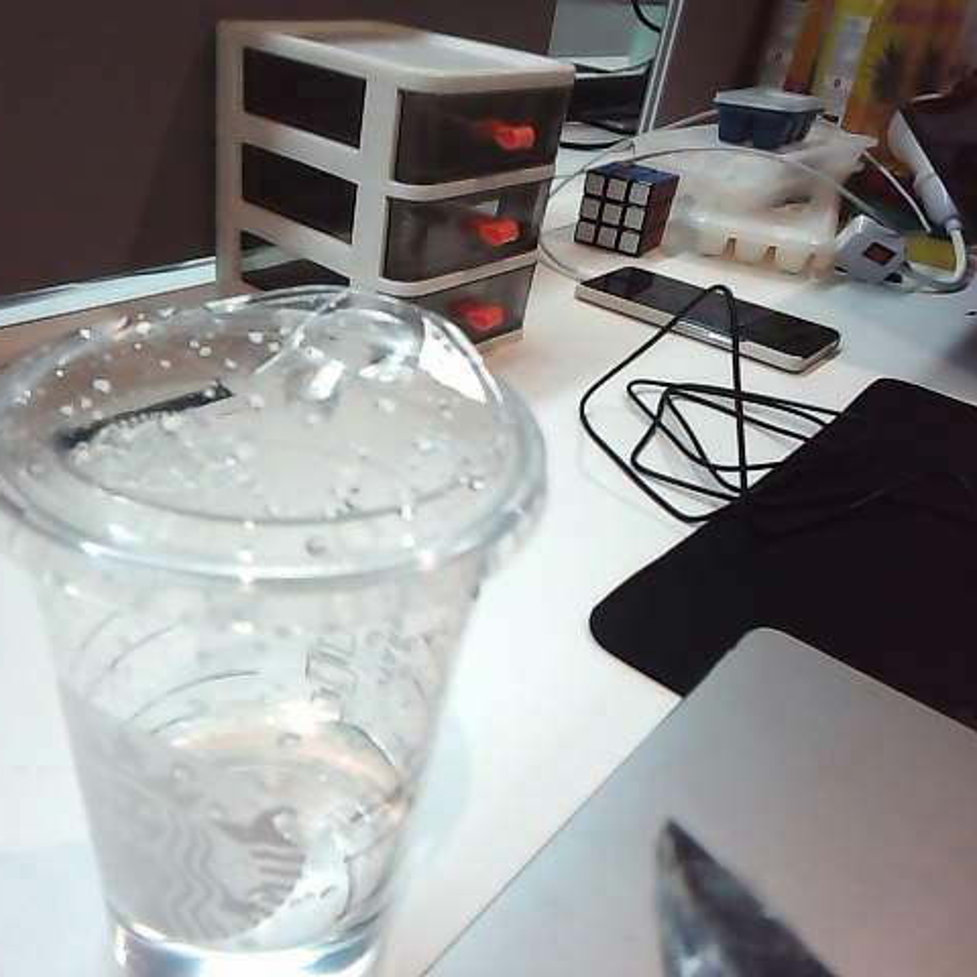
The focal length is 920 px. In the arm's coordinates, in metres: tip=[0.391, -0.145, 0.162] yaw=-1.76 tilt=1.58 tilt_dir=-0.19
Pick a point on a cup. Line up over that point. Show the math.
Cup: at (255, 497)
Where the gripper would land: below the picture
Gap right in the picture ≈ -0.011 m
Gap up in the picture ≈ 0.056 m
Picture right, in the arm's axes = (cos(yaw), sin(yaw)) = (cos(-1.76), sin(-1.76)) = (-0.188, -0.982)
Picture up, in the arm's axes = (-sin(yaw), cos(yaw)) = (0.982, -0.188)
Move = gap right × picture right + gap up × picture up = -0.011 × (-0.188, -0.982) + 0.056 × (0.982, -0.188) = (0.057, 0.000) m
Goal = tip + move = (0.391, -0.145) + (0.057, 0.000) = (0.448, -0.145) m
Distance to move = √(0.057² + 0.000²) = 0.057 m
Lined up to begin with (within 0.02 m)? 0.057 ≥ 0.02, so no
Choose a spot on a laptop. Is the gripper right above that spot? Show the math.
Laptop: at (853, 805)
Where the gripper would land: below the picture
Gap right in the picture ≈ 0.144 m
Gap up in the picture ≈ 0.121 m
Picture right, in the arm's axes = (cos(yaw), sin(yaw)) = (cos(-1.76), sin(-1.76)) = (-0.188, -0.982)
Picture up, in the arm's axes = (-sin(yaw), cos(yaw)) = (0.982, -0.188)
Move = gap right × picture right + gap up × picture up = 0.144 × (-0.188, -0.982) + 0.121 × (0.982, -0.188) = (0.092, -0.164) m
Goal = tip + move = (0.391, -0.145) + (0.092, -0.164) = (0.483, -0.309) m
Distance to move = √(0.092² + (-0.164)²) = 0.188 m
Lined up (within 0.02 m)? 0.188 ≥ 0.02, so no
